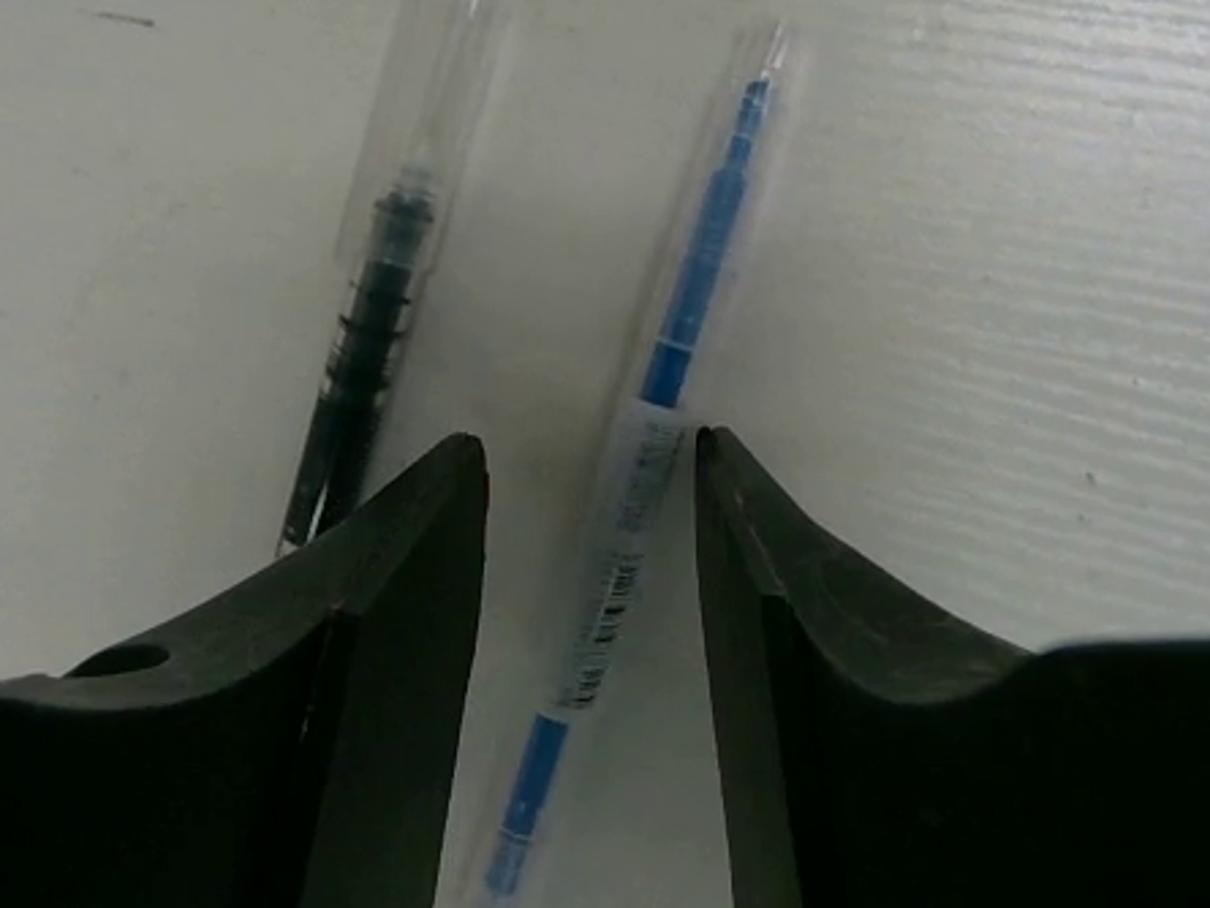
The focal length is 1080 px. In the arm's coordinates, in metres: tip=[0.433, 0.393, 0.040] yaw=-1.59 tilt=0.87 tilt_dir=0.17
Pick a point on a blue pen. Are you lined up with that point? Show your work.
Blue pen: at (643, 441)
Where the gripper would land if it went straight down: (597, 449)
Error right in the image: about 0.006 m
Error up in the image: about 0.001 m
Image right, in the arm's axes = (cos(yaw), sin(yaw)) = (cos(-1.59), sin(-1.59)) = (-0.019, -1.000)
Image up, in the arm's axes = (-sin(yaw), cos(yaw)) = (1.000, -0.019)
Move = error right * image right + error up * image up = 0.006 * (-0.019, -1.000) + 0.001 * (1.000, -0.019) = (0.001, -0.006) m
Goal = tip + move = (0.433, 0.393) + (0.001, -0.006) = (0.434, 0.387) m
Distance to move = sqrt(0.001^2 + (-0.006)^2) = 0.006 m
Lined up (within 0.02 m)? 0.006 < 0.02, so yes
